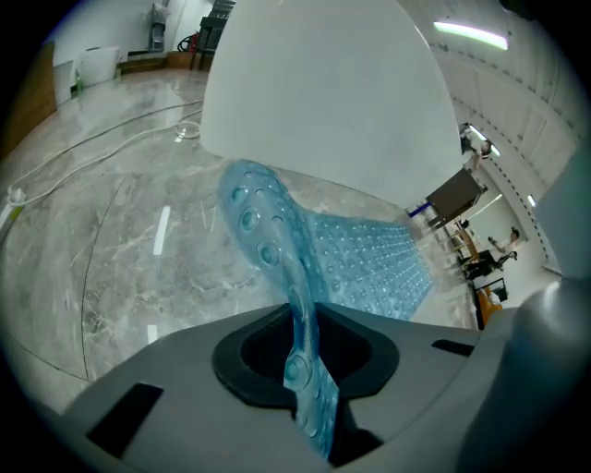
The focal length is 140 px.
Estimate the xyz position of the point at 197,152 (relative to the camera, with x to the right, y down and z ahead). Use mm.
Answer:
(-282, -227, 300)

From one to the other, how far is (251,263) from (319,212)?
249 millimetres

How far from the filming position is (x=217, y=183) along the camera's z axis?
0.944 feet

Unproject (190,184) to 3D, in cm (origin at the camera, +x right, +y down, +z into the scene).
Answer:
(-24.1, -11.3, 25.3)

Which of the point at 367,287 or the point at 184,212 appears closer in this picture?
the point at 184,212

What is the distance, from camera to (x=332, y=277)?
30.2cm

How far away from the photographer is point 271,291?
231mm

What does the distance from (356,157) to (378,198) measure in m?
0.378

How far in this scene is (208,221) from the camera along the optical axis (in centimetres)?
23.7

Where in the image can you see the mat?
(276, 249)

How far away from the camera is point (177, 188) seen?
233mm

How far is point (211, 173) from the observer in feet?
0.959

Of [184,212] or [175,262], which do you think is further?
[184,212]

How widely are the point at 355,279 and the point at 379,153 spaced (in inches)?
18.14

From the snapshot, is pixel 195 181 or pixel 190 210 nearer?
pixel 190 210

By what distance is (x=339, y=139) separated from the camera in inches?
14.58

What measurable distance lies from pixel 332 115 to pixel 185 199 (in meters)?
0.408

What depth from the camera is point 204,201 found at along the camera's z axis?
25.2 cm
